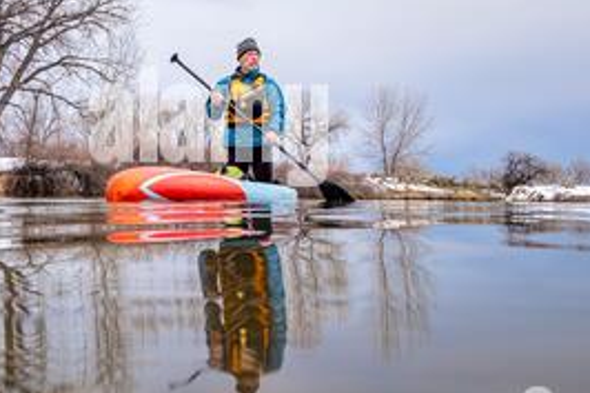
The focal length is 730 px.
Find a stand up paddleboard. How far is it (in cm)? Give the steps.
Position in the image: (194, 187)
Edges: (109, 183), (298, 196)
Span in the image = √((298 − 109)² + (196 − 183)²) = 189 px
Real span ≈ 129.2 cm
Depth = focal length × real span ÷ span in the image = 730 × 129.2 ÷ 189 = 499.0 cm
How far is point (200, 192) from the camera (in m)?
4.939
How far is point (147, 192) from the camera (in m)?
5.016
